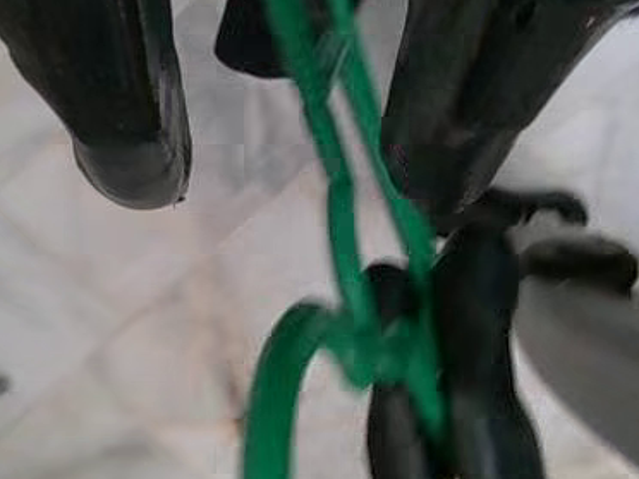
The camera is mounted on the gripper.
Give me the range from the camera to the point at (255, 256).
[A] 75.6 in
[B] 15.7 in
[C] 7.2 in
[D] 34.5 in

D

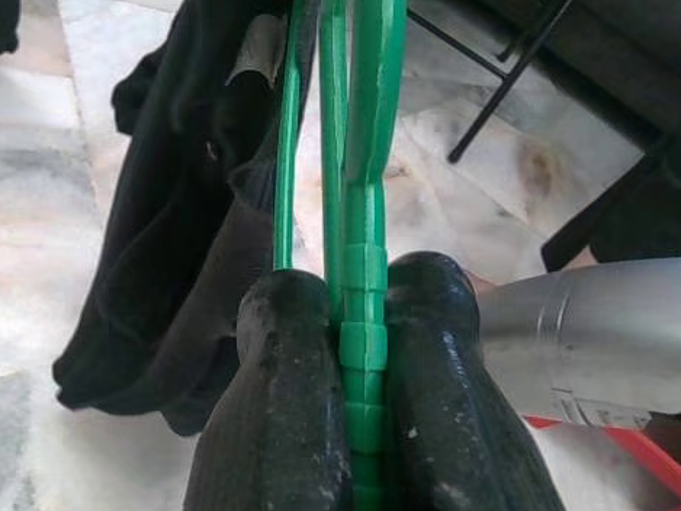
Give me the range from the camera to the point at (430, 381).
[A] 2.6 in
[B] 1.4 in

A

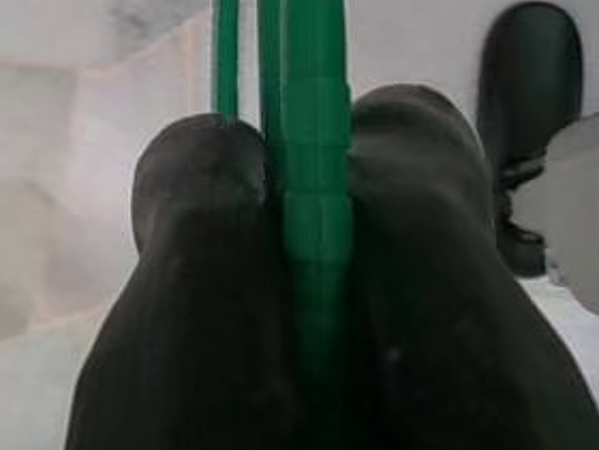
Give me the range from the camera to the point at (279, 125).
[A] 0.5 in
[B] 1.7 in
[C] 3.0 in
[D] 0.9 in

C

